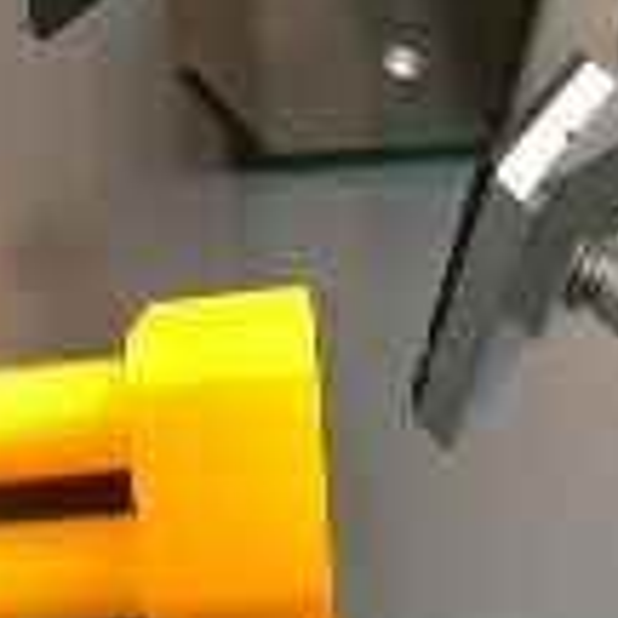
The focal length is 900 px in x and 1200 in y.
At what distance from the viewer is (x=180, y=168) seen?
0.953 feet

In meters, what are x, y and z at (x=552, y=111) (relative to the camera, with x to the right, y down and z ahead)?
(0.028, -0.017, 0.111)

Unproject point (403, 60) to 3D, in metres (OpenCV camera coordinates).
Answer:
(0.030, -0.061, 0.303)

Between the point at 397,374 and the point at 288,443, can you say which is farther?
the point at 397,374

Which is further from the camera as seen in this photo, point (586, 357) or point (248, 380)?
point (586, 357)

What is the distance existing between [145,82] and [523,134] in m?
0.217

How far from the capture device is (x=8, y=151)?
0.289m

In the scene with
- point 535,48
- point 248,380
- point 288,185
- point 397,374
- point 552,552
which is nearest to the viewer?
point 248,380

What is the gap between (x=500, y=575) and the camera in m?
0.235

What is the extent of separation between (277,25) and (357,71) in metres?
0.031

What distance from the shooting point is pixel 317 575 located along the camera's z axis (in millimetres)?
190

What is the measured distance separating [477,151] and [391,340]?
2.51 inches

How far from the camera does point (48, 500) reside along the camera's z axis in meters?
0.232

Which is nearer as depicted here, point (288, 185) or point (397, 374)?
point (397, 374)

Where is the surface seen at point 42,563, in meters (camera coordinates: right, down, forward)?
(-0.062, 0.045, 0.202)

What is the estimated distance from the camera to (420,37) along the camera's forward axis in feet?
1.035

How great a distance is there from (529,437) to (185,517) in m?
0.109

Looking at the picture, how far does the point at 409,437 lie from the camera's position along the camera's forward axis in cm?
25.1

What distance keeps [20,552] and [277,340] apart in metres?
0.074

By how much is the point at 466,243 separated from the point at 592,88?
20mm

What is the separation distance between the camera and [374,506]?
0.791 ft

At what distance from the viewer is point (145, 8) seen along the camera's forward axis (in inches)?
12.79

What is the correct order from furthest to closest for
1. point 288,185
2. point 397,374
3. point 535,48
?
1. point 535,48
2. point 288,185
3. point 397,374
